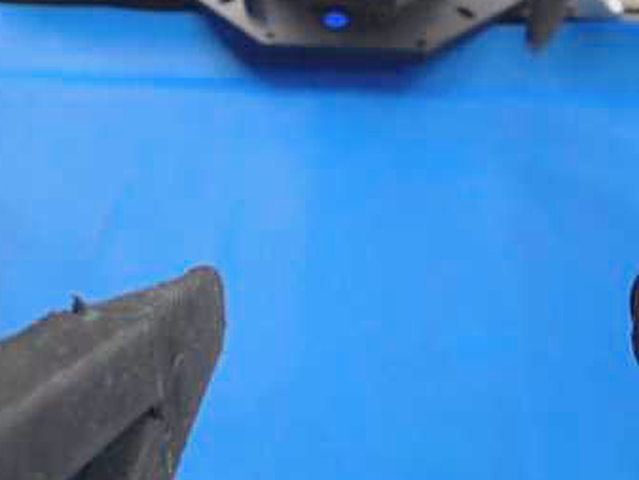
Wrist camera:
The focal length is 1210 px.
(1) So how far away from us is the spot at (x=512, y=217) in this picture?
Options: 57 cm | 36 cm
Solution: 57 cm
(2) Guess how far the spot at (x=484, y=194) is from the lens.
Options: 58 cm | 122 cm
Solution: 58 cm
(3) Report the point-to-point distance between the spot at (x=467, y=8) and the spot at (x=340, y=8).
Options: 32 cm | 3 cm | 15 cm | 7 cm
Solution: 7 cm
(4) Could you estimate how far the spot at (x=256, y=439) is from the camera?
Options: 48 cm | 244 cm | 83 cm | 142 cm
Solution: 48 cm
